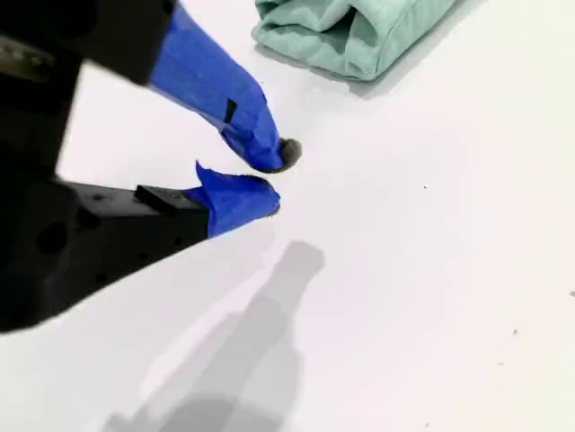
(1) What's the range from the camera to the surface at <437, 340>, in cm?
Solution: 12.8 centimeters
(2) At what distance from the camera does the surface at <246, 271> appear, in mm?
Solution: 180 millimeters
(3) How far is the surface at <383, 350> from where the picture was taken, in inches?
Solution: 5.2 inches
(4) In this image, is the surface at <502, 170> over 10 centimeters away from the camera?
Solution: yes
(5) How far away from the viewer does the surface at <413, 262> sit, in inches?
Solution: 6.0 inches
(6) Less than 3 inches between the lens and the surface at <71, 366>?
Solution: no
